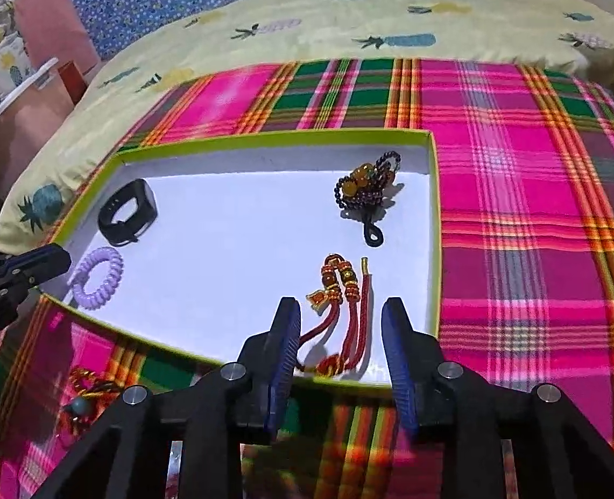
Tell me the distance from the viewpoint to the spot at pixel (414, 90).
A) 5 inches B) 8 inches C) 16 inches D) 11 inches
D
Do you think the spot at pixel (368, 60) or the spot at pixel (472, 103) is closer to the camera?
A) the spot at pixel (368, 60) B) the spot at pixel (472, 103)
B
how far away is the spot at pixel (386, 9) from the camera in this shot
A) 75 inches B) 17 inches C) 46 inches D) 28 inches
D
between the spot at pixel (414, 379) and the spot at pixel (285, 32) which is further from camera
A) the spot at pixel (285, 32) B) the spot at pixel (414, 379)
A
Is the spot at pixel (522, 438) more distant from the camera than 5 inches?
A) No B) Yes
A
Give the 3D distance separating the spot at pixel (386, 9) and the spot at pixel (472, 103).
A) 13 inches B) 19 inches C) 9 inches D) 27 inches
D
What's the straight distance from the spot at pixel (414, 90) over to the spot at pixel (285, 32)?
A) 12 inches B) 24 inches C) 48 inches D) 96 inches
B
